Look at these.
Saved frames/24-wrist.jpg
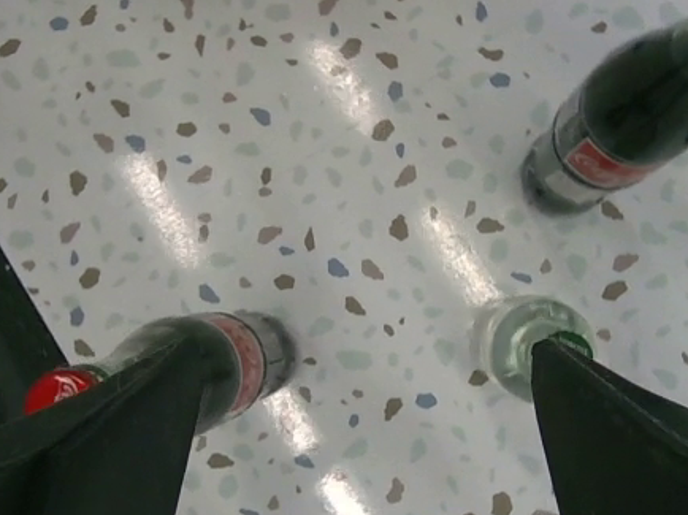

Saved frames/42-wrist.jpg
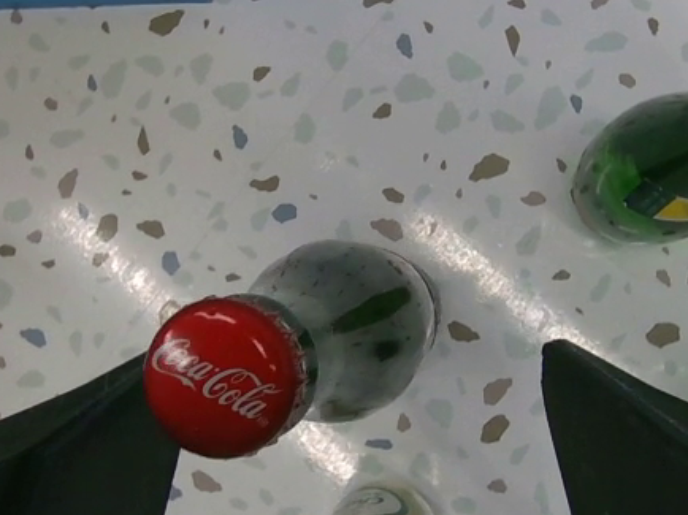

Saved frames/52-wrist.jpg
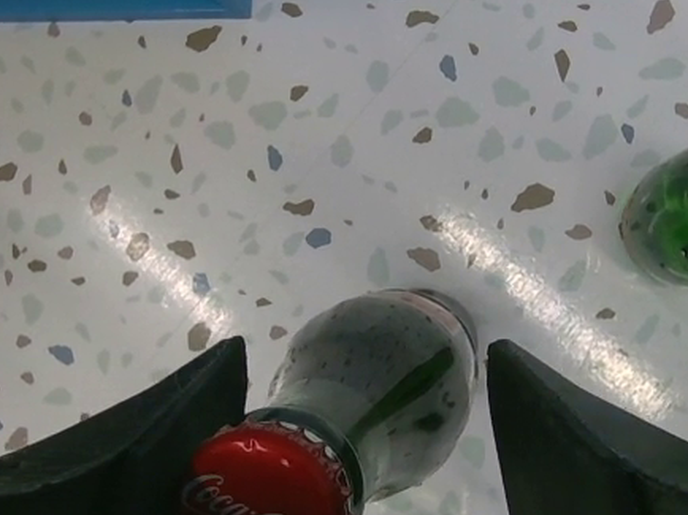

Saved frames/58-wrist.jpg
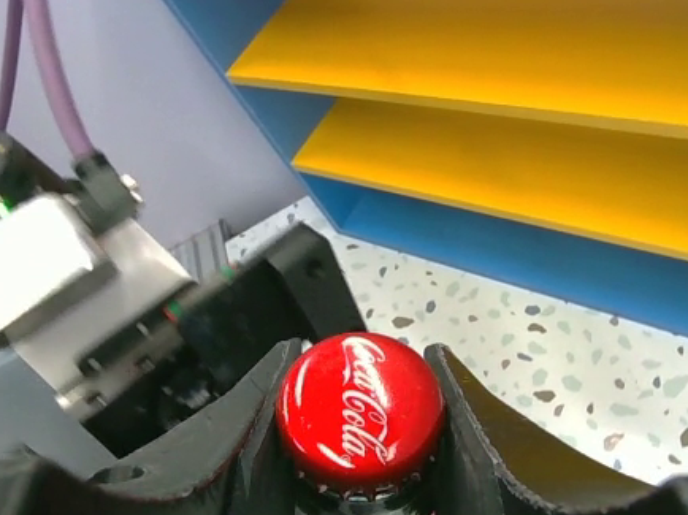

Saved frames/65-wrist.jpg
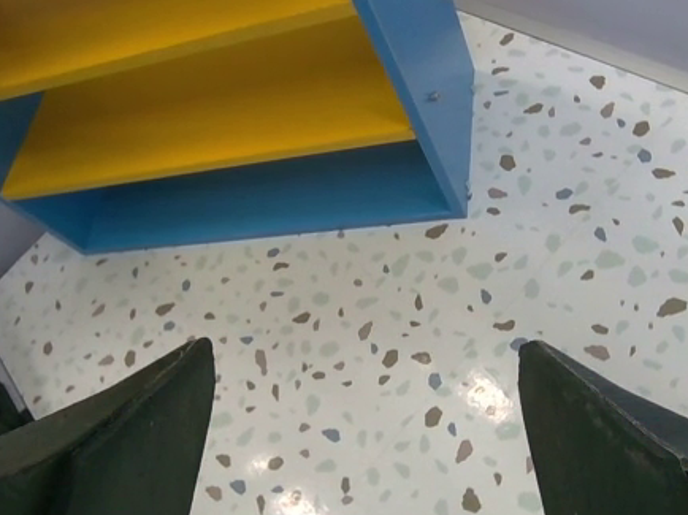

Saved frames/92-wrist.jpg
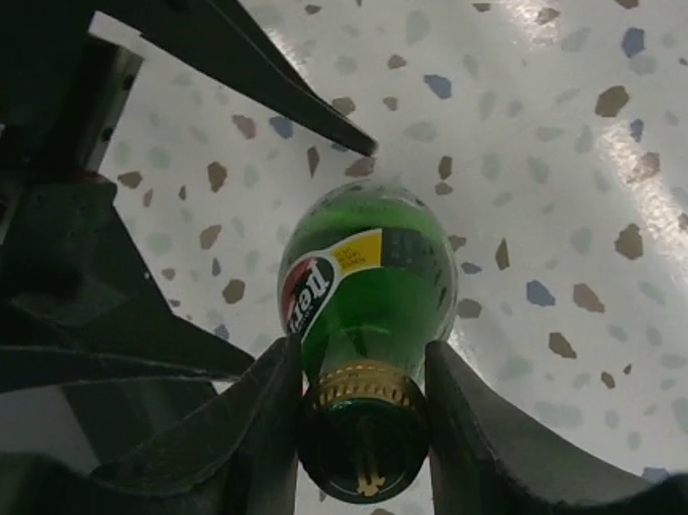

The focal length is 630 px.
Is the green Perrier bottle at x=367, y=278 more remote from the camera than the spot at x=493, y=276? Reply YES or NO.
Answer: NO
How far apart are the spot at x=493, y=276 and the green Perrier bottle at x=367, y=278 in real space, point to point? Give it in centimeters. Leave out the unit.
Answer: 20.1
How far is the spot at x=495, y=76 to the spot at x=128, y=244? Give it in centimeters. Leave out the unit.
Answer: 27.2
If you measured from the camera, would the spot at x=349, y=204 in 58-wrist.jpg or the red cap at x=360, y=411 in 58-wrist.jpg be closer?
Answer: red cap at x=360, y=411 in 58-wrist.jpg
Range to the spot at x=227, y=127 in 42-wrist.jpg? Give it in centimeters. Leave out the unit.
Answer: 40.3
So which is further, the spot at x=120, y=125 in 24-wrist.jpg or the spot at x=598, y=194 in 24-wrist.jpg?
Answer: spot at x=120, y=125 in 24-wrist.jpg
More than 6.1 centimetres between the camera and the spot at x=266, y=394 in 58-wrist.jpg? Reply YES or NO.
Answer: YES
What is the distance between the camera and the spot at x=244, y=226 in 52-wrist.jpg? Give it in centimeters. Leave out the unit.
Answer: 39.2
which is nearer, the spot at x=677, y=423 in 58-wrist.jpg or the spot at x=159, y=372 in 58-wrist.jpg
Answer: spot at x=159, y=372 in 58-wrist.jpg
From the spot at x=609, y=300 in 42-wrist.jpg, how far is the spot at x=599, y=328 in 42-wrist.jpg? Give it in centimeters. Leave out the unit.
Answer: 1.8
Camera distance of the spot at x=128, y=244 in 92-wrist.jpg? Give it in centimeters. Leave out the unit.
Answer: 44.7
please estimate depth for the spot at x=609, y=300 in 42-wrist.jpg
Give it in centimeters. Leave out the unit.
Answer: 35.9
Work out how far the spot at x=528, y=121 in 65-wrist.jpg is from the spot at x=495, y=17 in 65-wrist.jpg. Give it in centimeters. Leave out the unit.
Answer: 16.5
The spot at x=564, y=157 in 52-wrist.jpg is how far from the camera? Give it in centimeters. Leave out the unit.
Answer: 35.3
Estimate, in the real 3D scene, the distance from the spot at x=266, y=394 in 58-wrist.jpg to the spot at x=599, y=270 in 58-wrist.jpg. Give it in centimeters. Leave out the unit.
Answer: 58.3
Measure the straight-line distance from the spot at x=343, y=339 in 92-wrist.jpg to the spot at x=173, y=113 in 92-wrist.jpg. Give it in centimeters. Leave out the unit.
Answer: 32.0
